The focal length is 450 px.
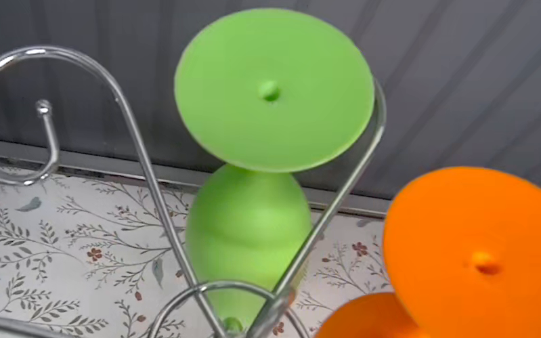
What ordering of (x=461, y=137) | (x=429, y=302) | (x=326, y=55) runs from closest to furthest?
1. (x=429, y=302)
2. (x=326, y=55)
3. (x=461, y=137)

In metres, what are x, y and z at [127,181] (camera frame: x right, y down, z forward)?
(-0.173, 0.015, 0.532)

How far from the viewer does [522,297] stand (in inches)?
6.38

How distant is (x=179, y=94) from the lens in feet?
0.579

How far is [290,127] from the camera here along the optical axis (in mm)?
173

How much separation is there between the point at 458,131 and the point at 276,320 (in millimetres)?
452

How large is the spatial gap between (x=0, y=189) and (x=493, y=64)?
0.519 m

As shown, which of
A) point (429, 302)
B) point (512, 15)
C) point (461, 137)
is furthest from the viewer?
point (461, 137)

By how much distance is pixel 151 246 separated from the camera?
0.495 metres

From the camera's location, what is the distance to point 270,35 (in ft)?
0.667

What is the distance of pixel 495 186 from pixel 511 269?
35 mm

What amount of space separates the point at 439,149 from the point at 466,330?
1.468 feet

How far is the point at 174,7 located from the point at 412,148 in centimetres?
31.3

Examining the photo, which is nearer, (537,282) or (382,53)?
(537,282)

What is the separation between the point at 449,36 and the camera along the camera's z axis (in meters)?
0.454

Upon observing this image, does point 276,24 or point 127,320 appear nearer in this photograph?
point 276,24

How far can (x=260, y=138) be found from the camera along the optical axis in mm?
169

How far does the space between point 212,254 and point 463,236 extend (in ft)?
0.389

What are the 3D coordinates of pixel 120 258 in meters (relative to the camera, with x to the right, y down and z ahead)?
(-0.167, 0.092, 0.477)

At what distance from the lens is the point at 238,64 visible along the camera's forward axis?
19.2 cm

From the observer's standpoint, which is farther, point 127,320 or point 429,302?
point 127,320

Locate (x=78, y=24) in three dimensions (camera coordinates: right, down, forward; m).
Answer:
(-0.179, -0.122, 0.422)

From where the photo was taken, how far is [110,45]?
0.441 m
